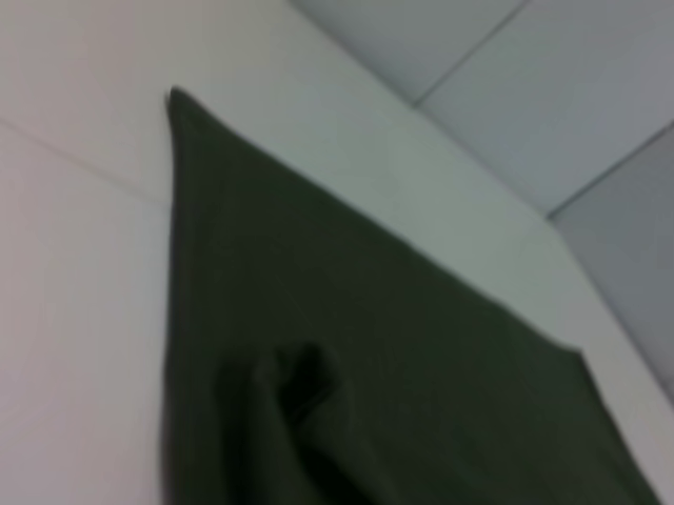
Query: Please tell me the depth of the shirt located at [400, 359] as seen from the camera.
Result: 40.6 cm
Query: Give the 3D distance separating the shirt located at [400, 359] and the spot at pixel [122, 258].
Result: 19.5 cm
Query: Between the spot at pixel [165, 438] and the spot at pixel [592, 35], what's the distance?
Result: 94.5 cm
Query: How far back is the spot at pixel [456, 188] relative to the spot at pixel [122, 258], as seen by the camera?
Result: 55.3 cm
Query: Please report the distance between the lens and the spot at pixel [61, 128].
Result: 31.3 cm
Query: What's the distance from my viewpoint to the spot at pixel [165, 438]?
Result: 23.4 cm
